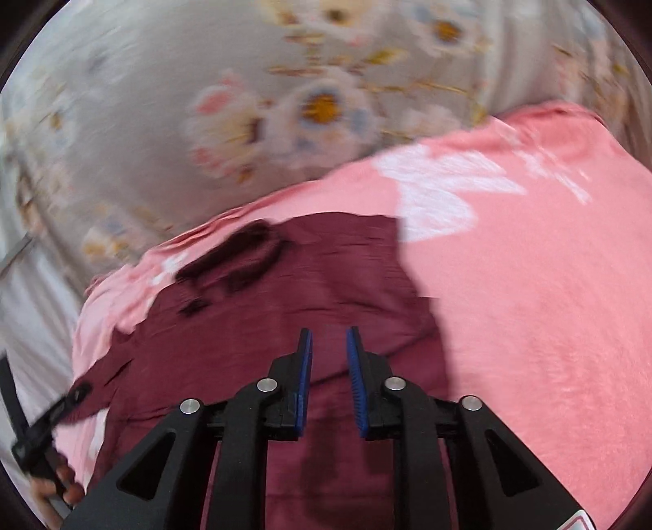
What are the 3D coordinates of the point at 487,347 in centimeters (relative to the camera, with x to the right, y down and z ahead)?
(11.8, 5.5, 15.3)

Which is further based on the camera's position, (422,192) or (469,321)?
(422,192)

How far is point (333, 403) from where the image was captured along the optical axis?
6.32 inches

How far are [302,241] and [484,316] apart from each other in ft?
0.719

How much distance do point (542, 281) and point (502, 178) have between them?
0.178 m

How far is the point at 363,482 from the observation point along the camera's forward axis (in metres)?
0.115

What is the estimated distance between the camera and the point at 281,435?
0.064 m

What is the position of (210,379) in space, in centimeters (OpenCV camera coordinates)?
(-12.5, 11.5, 23.6)

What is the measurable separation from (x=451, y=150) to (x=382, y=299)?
1.031 feet

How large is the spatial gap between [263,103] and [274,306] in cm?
32.5

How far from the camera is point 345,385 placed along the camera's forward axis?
0.167m

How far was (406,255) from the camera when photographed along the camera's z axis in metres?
0.254

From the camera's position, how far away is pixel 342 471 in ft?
0.411

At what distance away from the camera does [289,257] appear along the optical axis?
29.8cm

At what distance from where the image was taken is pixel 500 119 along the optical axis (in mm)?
336

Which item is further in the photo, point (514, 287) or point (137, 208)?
point (137, 208)

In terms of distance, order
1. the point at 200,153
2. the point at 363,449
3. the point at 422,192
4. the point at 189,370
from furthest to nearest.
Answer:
1. the point at 200,153
2. the point at 422,192
3. the point at 189,370
4. the point at 363,449

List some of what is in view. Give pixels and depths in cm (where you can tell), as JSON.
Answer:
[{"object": "grey floral sheet", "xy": [163, 122], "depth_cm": 31.7}, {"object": "pink blanket", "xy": [530, 285], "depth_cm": 16.3}, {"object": "collar", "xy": [241, 253]}]
